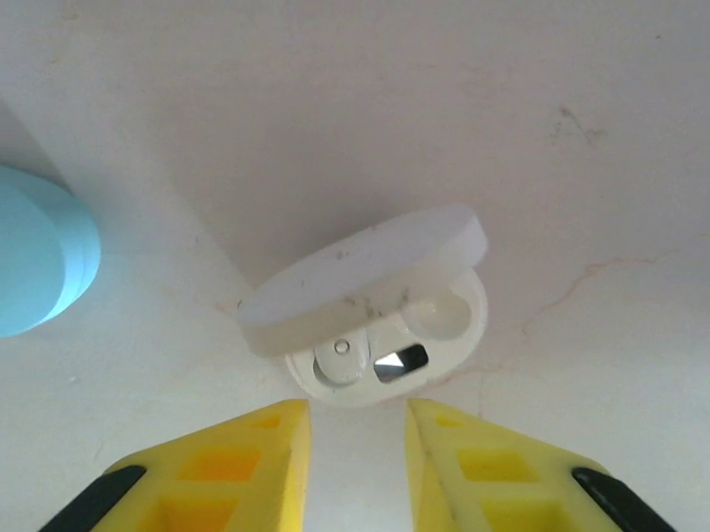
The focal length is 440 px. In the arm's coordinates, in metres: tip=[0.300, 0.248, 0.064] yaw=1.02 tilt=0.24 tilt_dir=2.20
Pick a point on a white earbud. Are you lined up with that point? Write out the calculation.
White earbud: at (338, 357)
Where the gripper would land: (349, 362)
Gap right in the image: about -0.003 m
Gap up in the image: about 0.002 m
Image right, in the arm's axes = (cos(yaw), sin(yaw)) = (cos(1.02), sin(1.02)) = (0.523, 0.852)
Image up, in the arm's axes = (-sin(yaw), cos(yaw)) = (-0.852, 0.523)
Move = gap right * image right + gap up * image up = -0.003 * (0.523, 0.852) + 0.002 * (-0.852, 0.523) = (-0.003, -0.002) m
Goal = tip + move = (0.300, 0.248) + (-0.003, -0.002) = (0.297, 0.246) m
Length of the move = sqrt((-0.003)^2 + (-0.002)^2) = 0.004 m
Lined up (within 0.02 m)? 0.004 < 0.02, so yes
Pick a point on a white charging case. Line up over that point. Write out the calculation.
White charging case: at (366, 283)
Where the gripper would land: (349, 362)
Gap right in the image: about 0.001 m
Gap up in the image: about 0.032 m
Image right, in the arm's axes = (cos(yaw), sin(yaw)) = (cos(1.02), sin(1.02)) = (0.523, 0.852)
Image up, in the arm's axes = (-sin(yaw), cos(yaw)) = (-0.852, 0.523)
Move = gap right * image right + gap up * image up = 0.001 * (0.523, 0.852) + 0.032 * (-0.852, 0.523) = (-0.027, 0.018) m
Goal = tip + move = (0.300, 0.248) + (-0.027, 0.018) = (0.273, 0.266) m
Length of the move = sqrt((-0.027)^2 + 0.018^2) = 0.032 m
Lined up to begin with (within 0.02 m)? 0.032 >= 0.02, so no
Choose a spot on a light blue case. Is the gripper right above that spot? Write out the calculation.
Light blue case: at (39, 249)
Where the gripper would land: (349, 362)
Gap right in the image: about -0.074 m
Gap up in the image: about 0.034 m
Image right, in the arm's axes = (cos(yaw), sin(yaw)) = (cos(1.02), sin(1.02)) = (0.523, 0.852)
Image up, in the arm's axes = (-sin(yaw), cos(yaw)) = (-0.852, 0.523)
Move = gap right * image right + gap up * image up = -0.074 * (0.523, 0.852) + 0.034 * (-0.852, 0.523) = (-0.068, -0.045) m
Goal = tip + move = (0.300, 0.248) + (-0.068, -0.045) = (0.232, 0.203) m
Length of the move = sqrt((-0.068)^2 + (-0.045)^2) = 0.082 m
Lined up (within 0.02 m)? 0.082 >= 0.02, so no
